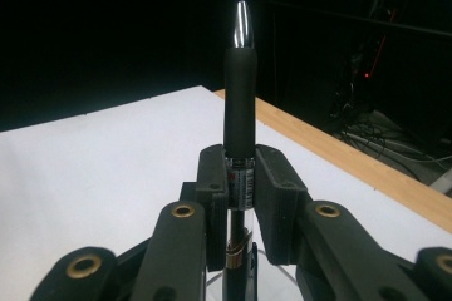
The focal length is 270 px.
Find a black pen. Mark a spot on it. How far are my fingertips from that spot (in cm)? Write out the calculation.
Where the fingertips would meet: at (231, 166), depth ≈ 11.2 cm
Black pen: at (240, 57), depth ≈ 10.0 cm
Ahead = object depth − fingertip depth = 10.0 − 11.2 = -1.2 cm
Right of the fingertips ≈ 0.2 cm
Down from the fingertips ≈ -4.1 cm
Distance = √(ahead² + right² + down²) = √((-1.2)² + 0.2² + (-4.1)²) = 4.3 cm
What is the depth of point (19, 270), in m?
0.243
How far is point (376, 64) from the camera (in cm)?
180.5
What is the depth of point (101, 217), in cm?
29.7
